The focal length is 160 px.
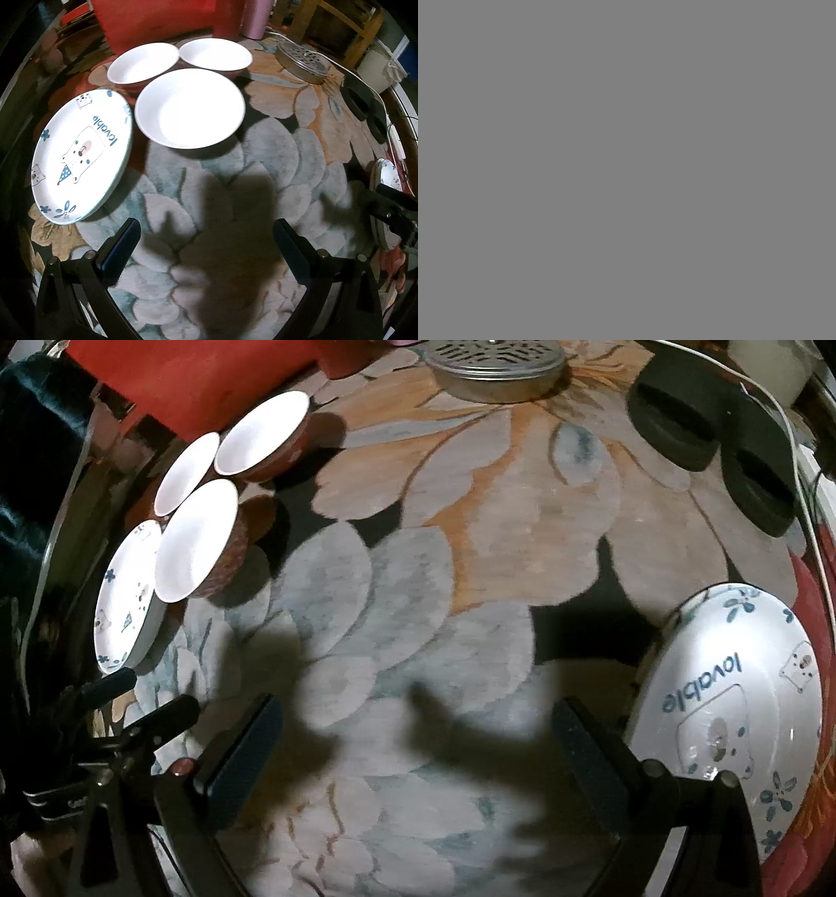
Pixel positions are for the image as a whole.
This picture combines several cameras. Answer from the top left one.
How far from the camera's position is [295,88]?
0.246m

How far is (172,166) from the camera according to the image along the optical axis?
18.2cm

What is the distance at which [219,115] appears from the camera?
176 millimetres

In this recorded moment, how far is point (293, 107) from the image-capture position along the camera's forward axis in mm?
227

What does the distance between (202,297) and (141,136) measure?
0.206 metres

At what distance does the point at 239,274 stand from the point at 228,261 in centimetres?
2.1

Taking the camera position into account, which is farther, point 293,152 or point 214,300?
point 293,152

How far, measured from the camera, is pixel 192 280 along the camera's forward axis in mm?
147

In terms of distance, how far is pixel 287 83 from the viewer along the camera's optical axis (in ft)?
0.811

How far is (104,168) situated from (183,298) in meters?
0.177

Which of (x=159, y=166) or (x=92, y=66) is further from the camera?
(x=92, y=66)

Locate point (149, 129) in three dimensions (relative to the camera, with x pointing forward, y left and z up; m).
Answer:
(0.145, 0.058, 0.043)

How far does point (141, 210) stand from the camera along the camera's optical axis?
164 millimetres

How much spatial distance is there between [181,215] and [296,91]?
0.951ft

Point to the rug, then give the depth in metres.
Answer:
(274,157), 0.196 metres

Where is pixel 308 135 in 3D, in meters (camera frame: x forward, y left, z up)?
(0.213, -0.158, 0.061)

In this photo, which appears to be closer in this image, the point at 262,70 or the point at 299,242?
the point at 299,242

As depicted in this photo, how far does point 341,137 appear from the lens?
22.2 centimetres
